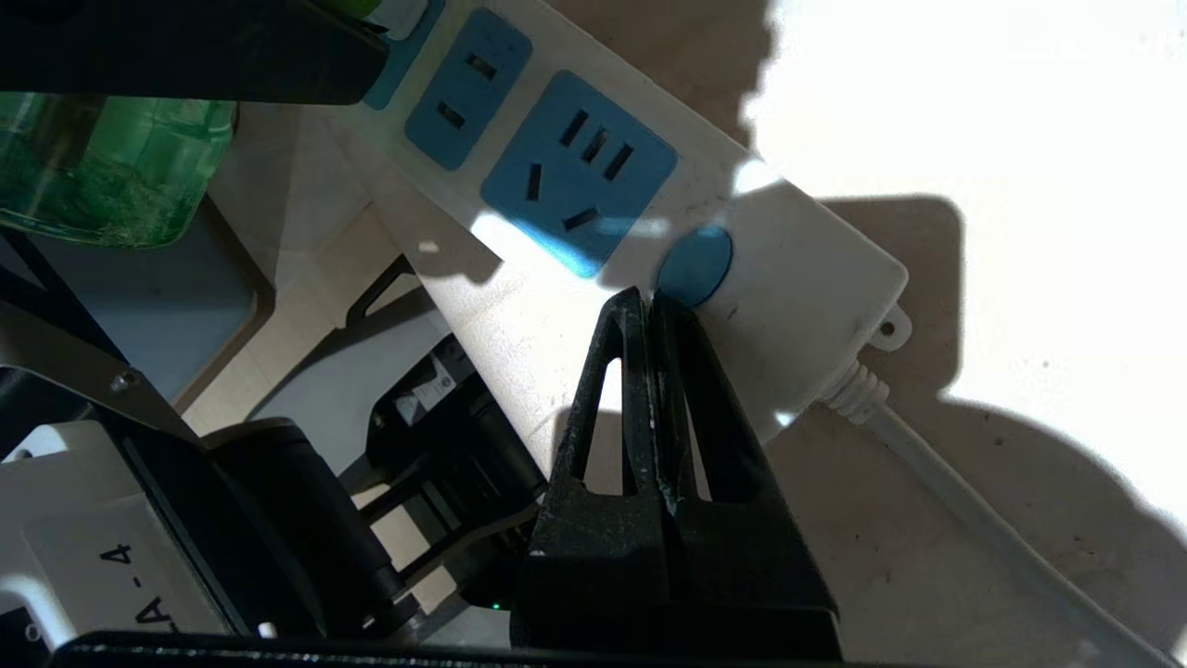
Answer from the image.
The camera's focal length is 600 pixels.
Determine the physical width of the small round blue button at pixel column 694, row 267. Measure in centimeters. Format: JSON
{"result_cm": 1.3}

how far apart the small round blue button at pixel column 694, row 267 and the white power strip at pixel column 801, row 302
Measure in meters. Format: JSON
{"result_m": 0.023}

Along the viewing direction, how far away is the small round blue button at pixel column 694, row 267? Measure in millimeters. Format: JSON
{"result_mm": 129}

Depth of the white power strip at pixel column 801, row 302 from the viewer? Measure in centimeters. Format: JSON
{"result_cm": 12.3}

